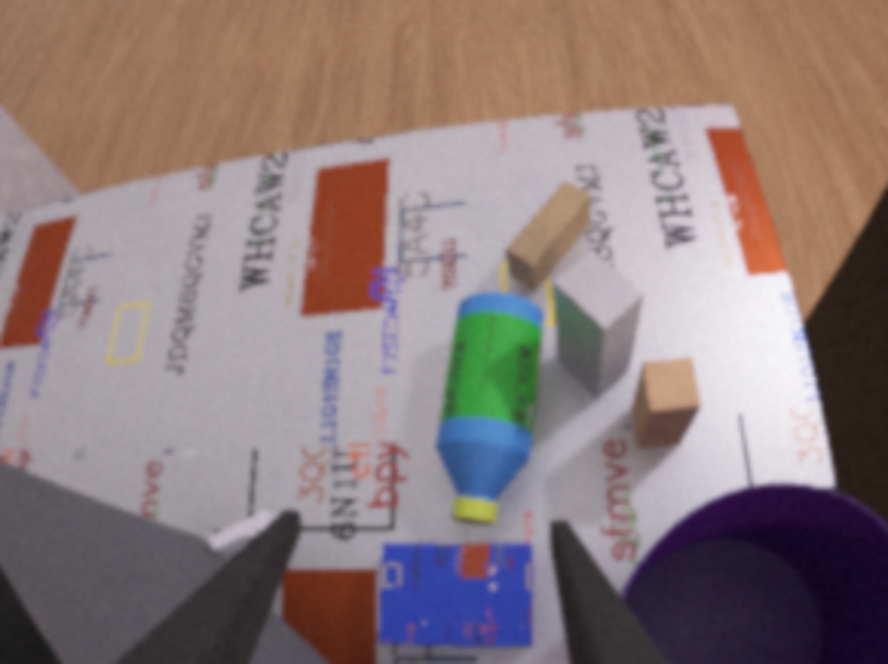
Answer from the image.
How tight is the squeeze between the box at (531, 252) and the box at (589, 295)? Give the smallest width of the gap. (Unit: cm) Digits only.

5.6

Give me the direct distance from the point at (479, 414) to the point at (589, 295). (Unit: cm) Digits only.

10.8

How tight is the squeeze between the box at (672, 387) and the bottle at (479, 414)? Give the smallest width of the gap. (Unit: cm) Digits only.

6.9

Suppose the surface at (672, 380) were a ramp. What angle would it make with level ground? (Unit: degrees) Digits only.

0

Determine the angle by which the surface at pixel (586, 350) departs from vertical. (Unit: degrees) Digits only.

0

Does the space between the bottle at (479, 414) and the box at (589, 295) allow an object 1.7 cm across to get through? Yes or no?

no

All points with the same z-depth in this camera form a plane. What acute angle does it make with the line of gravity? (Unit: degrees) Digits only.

62

